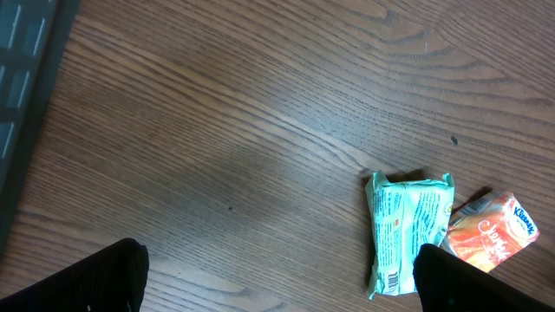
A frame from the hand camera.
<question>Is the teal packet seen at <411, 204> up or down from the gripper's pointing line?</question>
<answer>down</answer>
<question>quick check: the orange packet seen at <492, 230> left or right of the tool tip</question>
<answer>right</answer>
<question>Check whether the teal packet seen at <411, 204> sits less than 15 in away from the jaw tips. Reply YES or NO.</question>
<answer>YES</answer>
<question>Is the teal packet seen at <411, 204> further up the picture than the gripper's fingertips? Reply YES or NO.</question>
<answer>YES</answer>
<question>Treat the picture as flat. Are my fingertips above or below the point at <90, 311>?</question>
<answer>above</answer>
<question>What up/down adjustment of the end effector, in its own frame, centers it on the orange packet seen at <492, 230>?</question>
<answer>down: 3.8 in</answer>
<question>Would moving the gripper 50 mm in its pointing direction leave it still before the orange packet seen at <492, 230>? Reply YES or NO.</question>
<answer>YES</answer>
